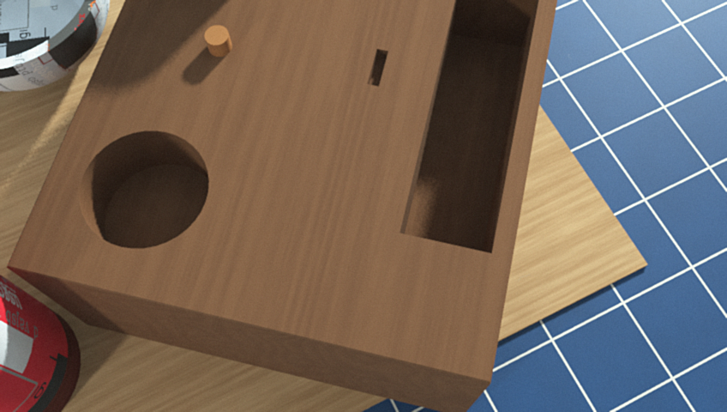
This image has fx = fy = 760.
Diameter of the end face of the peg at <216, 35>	0.009 m
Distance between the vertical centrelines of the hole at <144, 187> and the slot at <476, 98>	0.122 m
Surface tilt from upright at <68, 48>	6°
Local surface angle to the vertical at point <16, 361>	0°
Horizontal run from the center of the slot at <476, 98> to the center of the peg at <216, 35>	0.097 m
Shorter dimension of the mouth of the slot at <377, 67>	0.004 m
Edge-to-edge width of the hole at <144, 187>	0.045 m
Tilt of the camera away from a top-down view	23°
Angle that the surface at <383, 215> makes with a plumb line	90°
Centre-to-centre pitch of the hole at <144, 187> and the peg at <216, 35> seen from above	0.062 m
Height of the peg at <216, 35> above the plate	0.007 m
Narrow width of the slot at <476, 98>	0.031 m
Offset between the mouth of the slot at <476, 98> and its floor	0.044 m
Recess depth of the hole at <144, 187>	0.027 m
